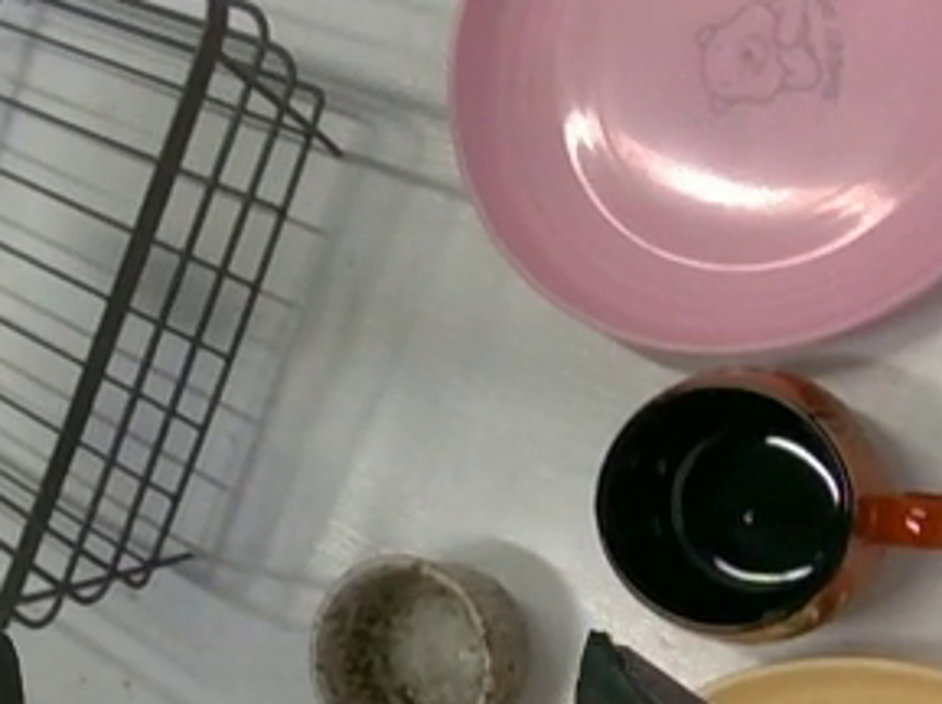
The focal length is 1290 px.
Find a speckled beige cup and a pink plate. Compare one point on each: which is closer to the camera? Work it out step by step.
Speckled beige cup: at (418, 643), depth ≈ 47.4 cm
Pink plate: at (787, 1), depth ≈ 40.6 cm
Depths: 40.6 < 47.4
Closer: pink plate
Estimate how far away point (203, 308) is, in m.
0.499
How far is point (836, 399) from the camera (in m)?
0.371
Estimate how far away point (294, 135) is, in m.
0.512
